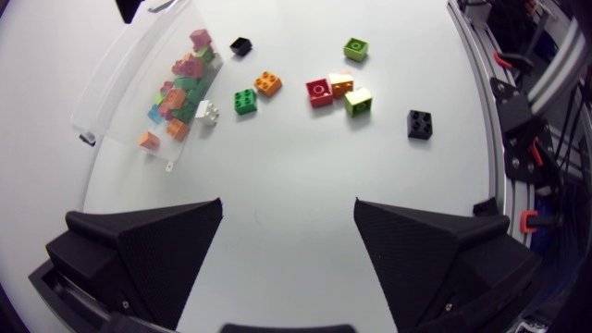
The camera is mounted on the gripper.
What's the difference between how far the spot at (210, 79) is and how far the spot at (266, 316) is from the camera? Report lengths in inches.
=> 6.2in.
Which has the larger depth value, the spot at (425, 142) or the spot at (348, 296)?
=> The spot at (425, 142).
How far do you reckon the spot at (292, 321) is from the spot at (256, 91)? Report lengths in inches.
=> 13.5in.
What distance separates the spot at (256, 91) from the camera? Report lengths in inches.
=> 13.1in.
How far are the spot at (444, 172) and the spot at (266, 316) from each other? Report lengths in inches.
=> 11.6in.
